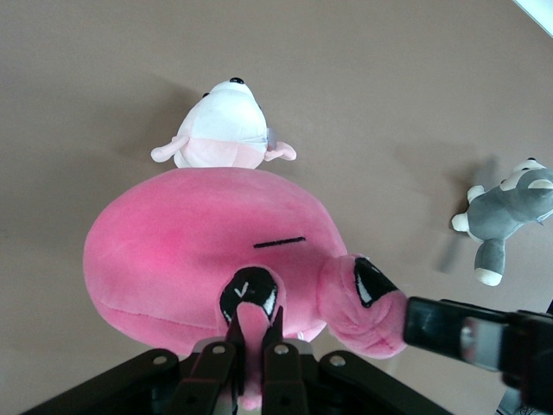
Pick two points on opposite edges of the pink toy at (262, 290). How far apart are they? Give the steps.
Physical size ≈ 16.7 cm
Endpoints: (115, 200), (365, 354)
Apparent size = sqrt((365 - 115)^2 + (354 - 200)^2) = 294 px
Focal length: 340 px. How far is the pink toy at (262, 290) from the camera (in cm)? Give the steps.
Distance = focal length * physical size / apparent size = 340 * 16.7 / 294 = 19.3 cm
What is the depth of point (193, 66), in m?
0.48
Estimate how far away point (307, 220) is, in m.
0.20
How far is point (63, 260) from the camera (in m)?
0.48
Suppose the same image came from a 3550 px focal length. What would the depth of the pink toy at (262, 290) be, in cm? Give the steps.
Distance = focal length * physical size / apparent size = 3550 * 16.7 / 294 = 201.6 cm
